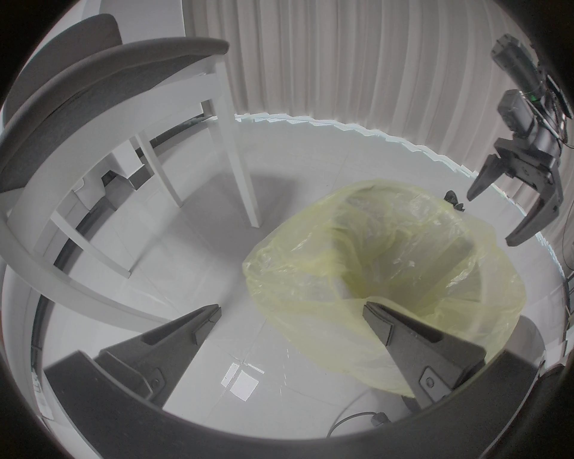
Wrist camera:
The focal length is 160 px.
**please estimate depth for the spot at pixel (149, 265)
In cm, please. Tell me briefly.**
Around 39.9cm.

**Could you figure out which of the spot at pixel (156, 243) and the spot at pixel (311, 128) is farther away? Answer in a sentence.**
The spot at pixel (311, 128) lies farther out.

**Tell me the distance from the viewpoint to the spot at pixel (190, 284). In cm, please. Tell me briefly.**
Roughly 36.5cm from the viewpoint.

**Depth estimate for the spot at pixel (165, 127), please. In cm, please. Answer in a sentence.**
I'd estimate 118.0cm.

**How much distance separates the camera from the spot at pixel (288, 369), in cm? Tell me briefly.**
Around 24.8cm.

